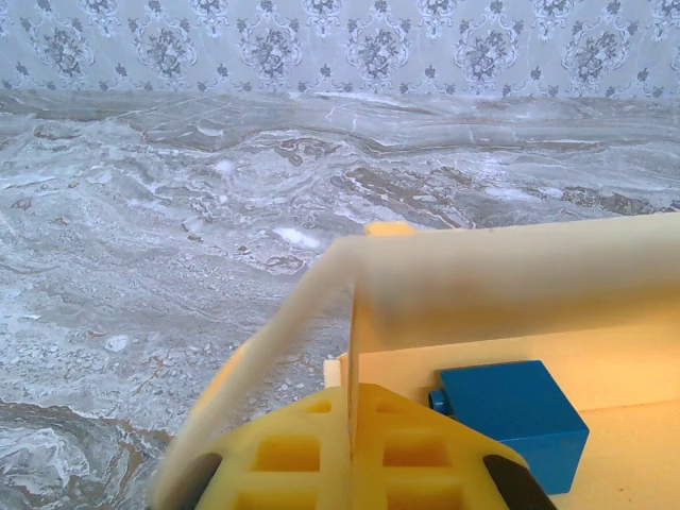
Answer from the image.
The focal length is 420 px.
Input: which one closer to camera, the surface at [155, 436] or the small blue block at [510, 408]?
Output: The small blue block at [510, 408].
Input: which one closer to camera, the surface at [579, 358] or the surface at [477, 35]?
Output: The surface at [579, 358].
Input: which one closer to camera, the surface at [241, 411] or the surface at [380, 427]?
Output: The surface at [380, 427].
